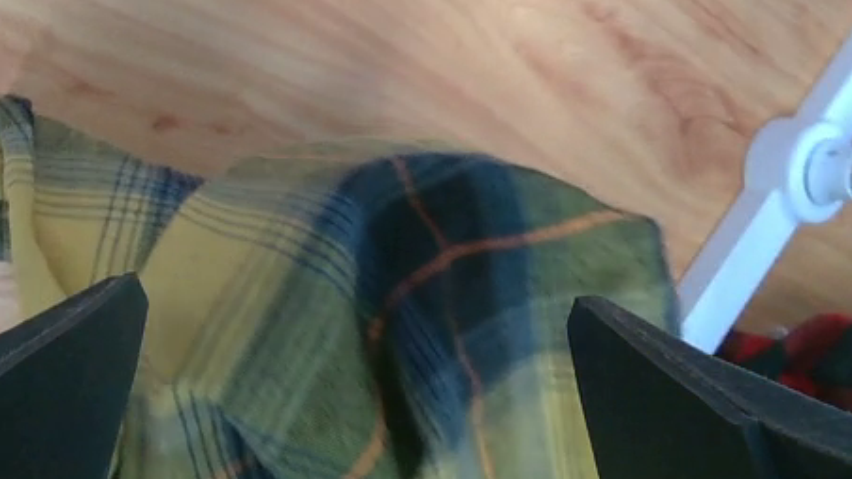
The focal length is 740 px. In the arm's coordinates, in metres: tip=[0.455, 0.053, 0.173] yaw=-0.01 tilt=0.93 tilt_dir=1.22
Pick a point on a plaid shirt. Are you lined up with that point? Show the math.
Plaid shirt: pixel (355, 472)
Where the gripper would land if it went straight down: (326, 292)
Offset right in the image ≈ 0.007 m
Offset up in the image ≈ -0.040 m
Image right, in the arm's axes = (cos(yaw), sin(yaw)) = (cos(-0.01), sin(-0.01)) = (1.000, -0.010)
Image up, in the arm's axes = (-sin(yaw), cos(yaw)) = (0.010, 1.000)
Move = offset right * image right + offset up * image up = 0.007 * (1.000, -0.010) + (-0.040) * (0.010, 1.000) = (0.007, -0.040) m
Target = tip + move = (0.455, 0.053) + (0.007, -0.040) = (0.462, 0.013) m
Distance to move = sqrt(0.007^2 + (-0.040)^2) = 0.041 m
Lined up (within 0.02 m)? 0.041 >= 0.02, so no
